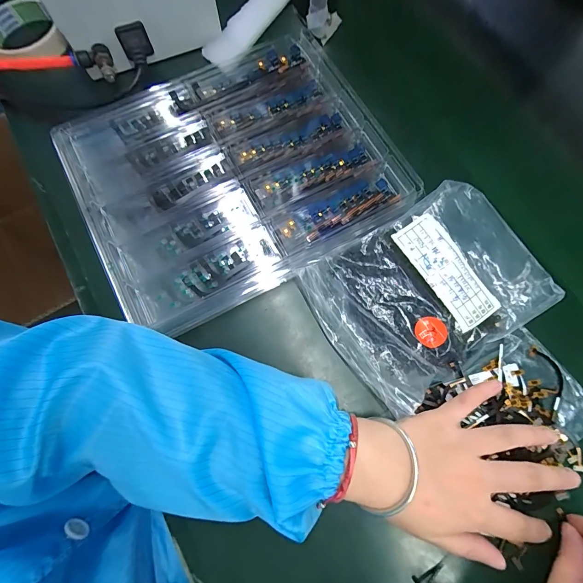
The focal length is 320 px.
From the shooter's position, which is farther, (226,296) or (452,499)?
(226,296)

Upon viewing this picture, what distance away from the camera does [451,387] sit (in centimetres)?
25.6

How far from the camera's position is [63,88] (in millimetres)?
356

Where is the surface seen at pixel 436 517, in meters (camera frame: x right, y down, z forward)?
(0.093, 0.144, 0.204)

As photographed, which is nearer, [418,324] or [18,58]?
[418,324]

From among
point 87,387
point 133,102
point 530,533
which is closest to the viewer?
point 87,387

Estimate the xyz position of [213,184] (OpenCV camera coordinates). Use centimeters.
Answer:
(-6.9, -9.5, 28.4)

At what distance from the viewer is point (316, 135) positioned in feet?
1.015

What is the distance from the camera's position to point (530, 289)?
0.896ft

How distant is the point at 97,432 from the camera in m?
0.191

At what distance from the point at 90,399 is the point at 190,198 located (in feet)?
0.574

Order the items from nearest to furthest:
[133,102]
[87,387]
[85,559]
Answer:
[87,387]
[85,559]
[133,102]

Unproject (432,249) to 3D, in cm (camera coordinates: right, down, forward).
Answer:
(11.6, -3.4, 26.5)

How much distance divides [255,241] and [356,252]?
0.290 ft

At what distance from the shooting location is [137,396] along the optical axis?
0.647ft

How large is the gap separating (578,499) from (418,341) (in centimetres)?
16.0

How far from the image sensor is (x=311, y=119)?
1.030 feet

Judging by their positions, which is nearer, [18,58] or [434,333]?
[434,333]

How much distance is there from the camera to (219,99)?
30.9 cm

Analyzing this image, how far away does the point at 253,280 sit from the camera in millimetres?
274

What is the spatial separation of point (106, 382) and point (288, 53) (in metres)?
0.345

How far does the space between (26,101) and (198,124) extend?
20.9cm

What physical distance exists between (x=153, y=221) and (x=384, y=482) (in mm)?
274
